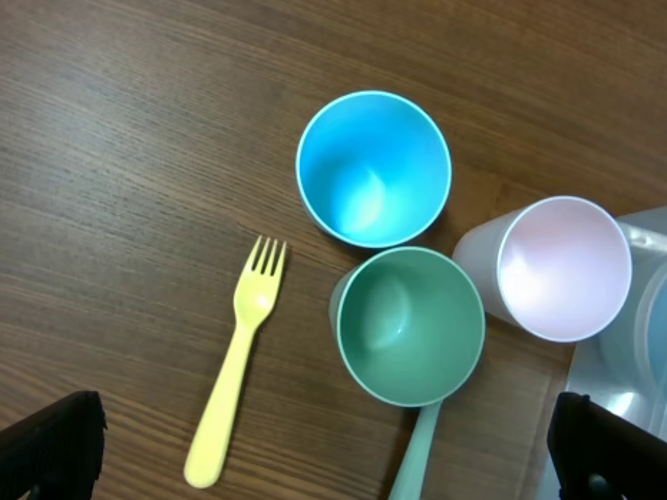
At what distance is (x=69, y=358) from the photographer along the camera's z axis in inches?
11.01

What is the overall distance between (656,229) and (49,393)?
1.265ft

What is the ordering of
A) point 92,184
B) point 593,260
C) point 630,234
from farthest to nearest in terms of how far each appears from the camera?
1. point 630,234
2. point 92,184
3. point 593,260

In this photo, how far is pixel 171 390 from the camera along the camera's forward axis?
28.8 centimetres

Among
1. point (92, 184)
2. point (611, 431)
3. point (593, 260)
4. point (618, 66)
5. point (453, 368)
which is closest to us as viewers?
point (611, 431)

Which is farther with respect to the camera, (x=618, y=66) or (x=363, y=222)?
(x=618, y=66)

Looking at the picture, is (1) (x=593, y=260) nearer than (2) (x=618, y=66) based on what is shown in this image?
Yes

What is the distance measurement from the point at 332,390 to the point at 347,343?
0.045 metres

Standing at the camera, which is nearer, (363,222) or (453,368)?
(453,368)

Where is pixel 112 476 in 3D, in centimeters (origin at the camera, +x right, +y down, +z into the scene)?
(-13.5, 13.9, 28.2)

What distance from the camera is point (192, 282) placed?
0.293 metres

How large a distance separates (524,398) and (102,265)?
294mm

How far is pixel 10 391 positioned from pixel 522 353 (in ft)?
1.083

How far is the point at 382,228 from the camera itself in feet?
0.958

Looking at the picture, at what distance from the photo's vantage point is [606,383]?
293 millimetres

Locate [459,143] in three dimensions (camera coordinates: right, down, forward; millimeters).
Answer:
(88, -74, 324)

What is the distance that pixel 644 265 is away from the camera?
0.946ft

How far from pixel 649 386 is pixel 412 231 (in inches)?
6.23

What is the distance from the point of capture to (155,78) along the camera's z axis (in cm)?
29.4

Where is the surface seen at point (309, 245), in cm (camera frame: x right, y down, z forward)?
(-1.6, -0.3, 30.5)

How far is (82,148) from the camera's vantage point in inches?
11.23

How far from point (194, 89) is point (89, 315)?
0.512ft

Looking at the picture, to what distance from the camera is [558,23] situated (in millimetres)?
340
